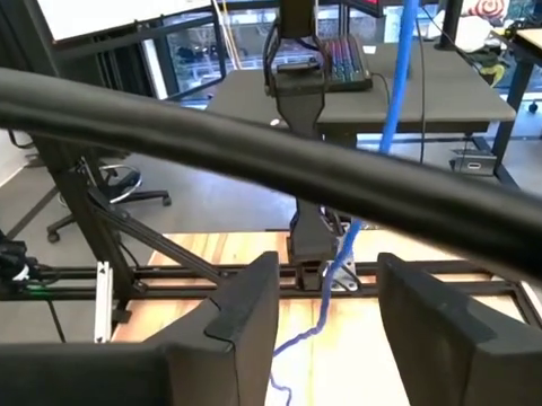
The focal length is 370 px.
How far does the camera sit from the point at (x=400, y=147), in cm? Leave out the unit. 262.6
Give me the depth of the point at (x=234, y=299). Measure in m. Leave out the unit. 0.074
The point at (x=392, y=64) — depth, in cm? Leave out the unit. 101.6
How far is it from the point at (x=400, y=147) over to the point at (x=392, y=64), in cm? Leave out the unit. 172.1
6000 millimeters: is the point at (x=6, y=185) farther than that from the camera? Nope.
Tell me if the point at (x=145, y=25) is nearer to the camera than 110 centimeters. Nope.
